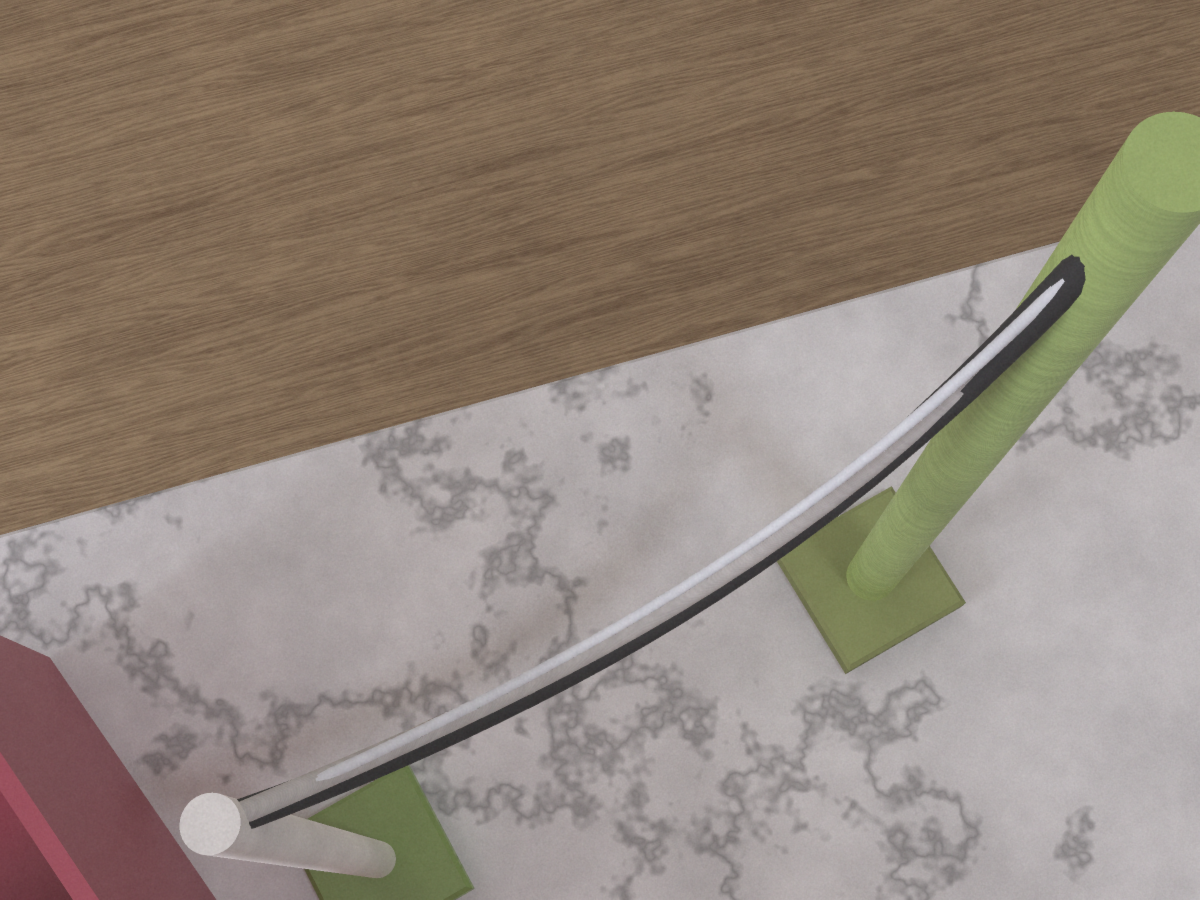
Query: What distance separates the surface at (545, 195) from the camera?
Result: The depth of the surface at (545, 195) is 1677 mm.
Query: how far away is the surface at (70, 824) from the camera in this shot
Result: The surface at (70, 824) is at a depth of 586 mm.
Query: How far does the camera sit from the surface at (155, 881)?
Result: The surface at (155, 881) lies at roughly 641 mm from the camera.
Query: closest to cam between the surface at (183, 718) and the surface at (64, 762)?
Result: In the depth comparison of the surface at (183, 718) and the surface at (64, 762), the closer one is the surface at (64, 762).
